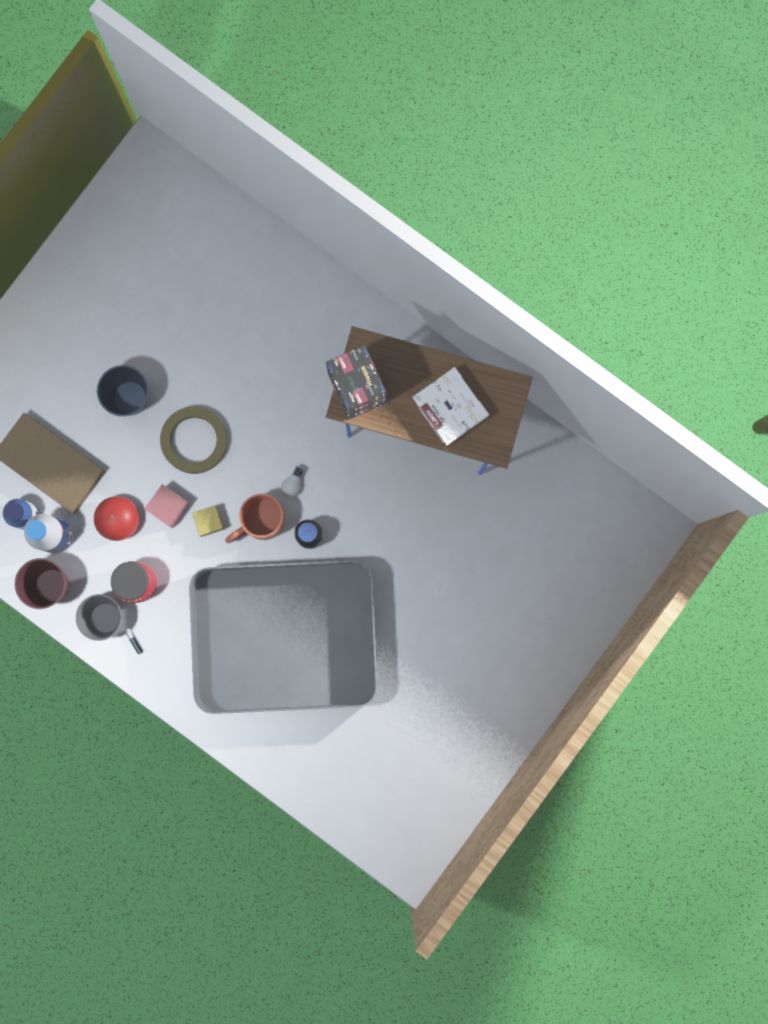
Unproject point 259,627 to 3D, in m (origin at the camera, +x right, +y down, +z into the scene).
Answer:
(-0.203, 0.188, 3.000)

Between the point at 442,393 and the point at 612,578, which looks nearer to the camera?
the point at 442,393

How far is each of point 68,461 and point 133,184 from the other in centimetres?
47.6

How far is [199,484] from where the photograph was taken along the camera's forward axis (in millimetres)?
3019

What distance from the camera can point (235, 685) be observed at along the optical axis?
2.994m

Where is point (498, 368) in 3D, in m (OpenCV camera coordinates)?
(0.170, -0.213, 2.725)

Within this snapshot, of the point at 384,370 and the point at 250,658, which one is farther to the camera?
the point at 250,658

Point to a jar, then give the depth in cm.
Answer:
(133,582), 290.6 cm

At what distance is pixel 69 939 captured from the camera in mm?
3591

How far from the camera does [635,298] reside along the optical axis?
3.681 meters

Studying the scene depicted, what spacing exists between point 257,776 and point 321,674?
0.195 m

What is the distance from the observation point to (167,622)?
118.24 inches

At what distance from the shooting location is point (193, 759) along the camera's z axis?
3615mm

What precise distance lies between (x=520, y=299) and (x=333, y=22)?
678mm

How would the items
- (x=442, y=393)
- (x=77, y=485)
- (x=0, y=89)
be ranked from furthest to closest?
(x=0, y=89) > (x=77, y=485) > (x=442, y=393)

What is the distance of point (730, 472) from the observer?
2.524 m

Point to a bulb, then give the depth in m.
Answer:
(292, 483), 2.989 m

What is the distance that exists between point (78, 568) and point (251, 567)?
0.292 meters

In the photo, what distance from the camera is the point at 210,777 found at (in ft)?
11.854
